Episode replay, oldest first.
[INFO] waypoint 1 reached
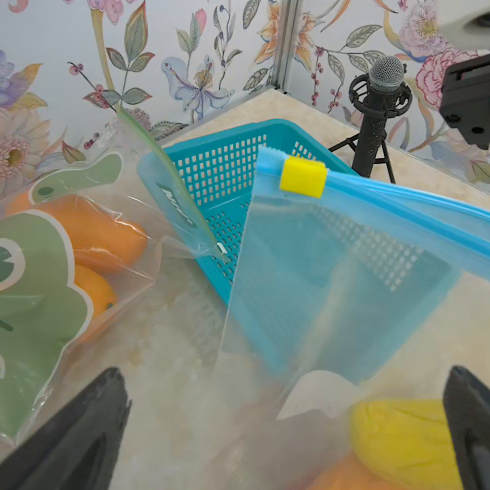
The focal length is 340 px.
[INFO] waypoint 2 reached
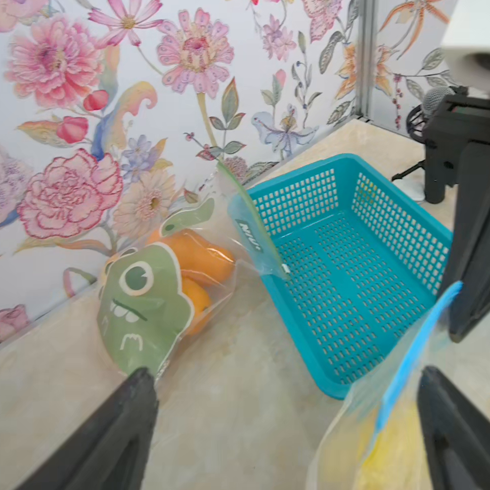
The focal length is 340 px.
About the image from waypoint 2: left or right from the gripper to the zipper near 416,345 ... Right.
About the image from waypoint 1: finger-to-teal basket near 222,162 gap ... 444 mm.
